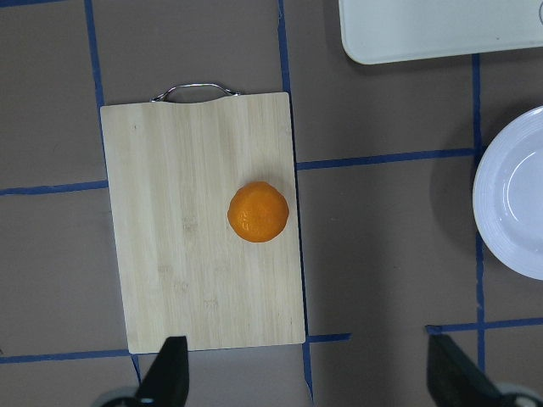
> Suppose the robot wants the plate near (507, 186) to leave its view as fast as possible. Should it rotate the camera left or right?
Left.
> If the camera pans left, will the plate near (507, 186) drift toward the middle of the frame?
No.
